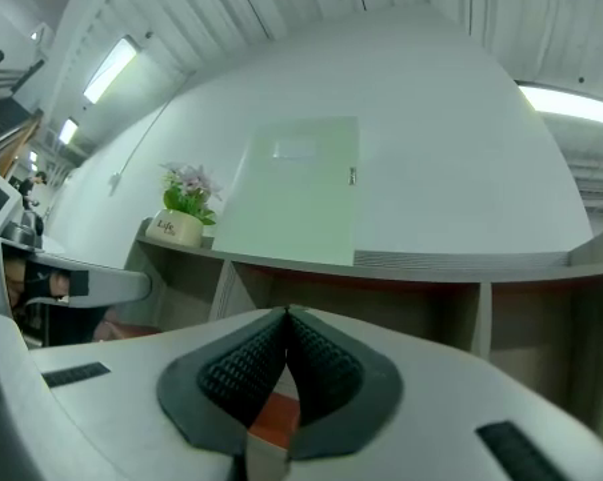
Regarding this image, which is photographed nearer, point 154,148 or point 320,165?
point 320,165

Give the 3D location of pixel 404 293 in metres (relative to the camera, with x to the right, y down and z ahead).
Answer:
(0.162, 0.088, 0.305)

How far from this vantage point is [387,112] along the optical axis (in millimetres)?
448

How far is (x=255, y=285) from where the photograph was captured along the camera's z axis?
13.14 inches

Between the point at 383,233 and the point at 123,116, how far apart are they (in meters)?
3.284

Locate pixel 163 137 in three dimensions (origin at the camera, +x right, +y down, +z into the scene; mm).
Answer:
(-797, -562, 905)

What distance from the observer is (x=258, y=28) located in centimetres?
95.3

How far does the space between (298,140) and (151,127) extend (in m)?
1.454

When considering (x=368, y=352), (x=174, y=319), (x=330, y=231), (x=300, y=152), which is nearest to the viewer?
(x=368, y=352)

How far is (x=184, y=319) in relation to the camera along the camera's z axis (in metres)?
0.451

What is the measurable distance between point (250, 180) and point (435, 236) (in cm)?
36.2

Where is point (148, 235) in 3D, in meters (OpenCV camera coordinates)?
(-0.348, 0.000, 0.394)

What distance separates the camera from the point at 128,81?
1.315m

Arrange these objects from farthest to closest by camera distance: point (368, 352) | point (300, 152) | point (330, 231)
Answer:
1. point (300, 152)
2. point (330, 231)
3. point (368, 352)

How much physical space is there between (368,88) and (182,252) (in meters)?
0.679

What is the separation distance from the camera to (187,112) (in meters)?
0.914

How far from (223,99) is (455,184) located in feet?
3.363

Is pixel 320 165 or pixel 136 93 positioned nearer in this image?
pixel 320 165

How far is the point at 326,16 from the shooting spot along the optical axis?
0.866m

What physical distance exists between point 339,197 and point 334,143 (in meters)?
0.120

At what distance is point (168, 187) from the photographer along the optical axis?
39.3 cm

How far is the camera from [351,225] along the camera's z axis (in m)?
0.299

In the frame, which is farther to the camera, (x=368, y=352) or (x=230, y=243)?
(x=230, y=243)
